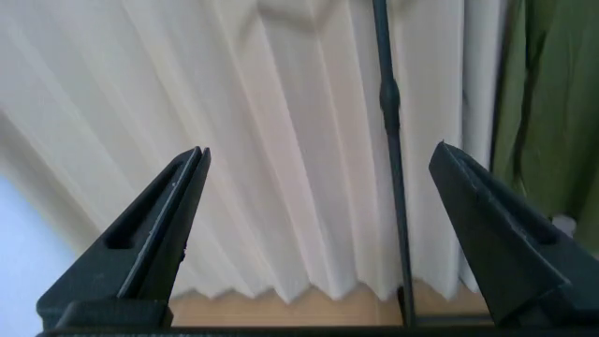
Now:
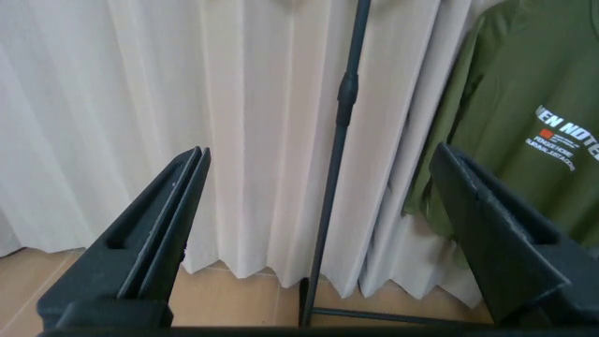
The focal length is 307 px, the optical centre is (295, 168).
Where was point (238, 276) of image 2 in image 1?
[333, 298]
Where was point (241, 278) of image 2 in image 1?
[337, 300]
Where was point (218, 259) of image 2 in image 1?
[310, 285]
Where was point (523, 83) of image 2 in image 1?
out of view
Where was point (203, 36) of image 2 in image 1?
[243, 84]
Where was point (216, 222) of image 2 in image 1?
[299, 247]
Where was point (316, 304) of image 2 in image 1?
[419, 311]
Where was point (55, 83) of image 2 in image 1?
[139, 160]
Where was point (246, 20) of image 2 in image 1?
[276, 59]
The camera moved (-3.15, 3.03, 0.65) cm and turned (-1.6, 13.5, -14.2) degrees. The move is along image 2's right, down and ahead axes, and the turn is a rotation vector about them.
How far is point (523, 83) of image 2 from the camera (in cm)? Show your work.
In image 1: out of view, so can't triangulate
Depth by eye ≈ 57.1 cm
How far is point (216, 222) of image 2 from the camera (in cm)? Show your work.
In image 1: (299, 247)
Lens distortion: small
With the camera's turn undone = (299, 247) rotated by (1.6, -13.5, 14.2) degrees = (207, 230)
Parallax in x = 207 - 216 = -9 px, too small to triangulate
Depth by eye ≈ 105.6 cm
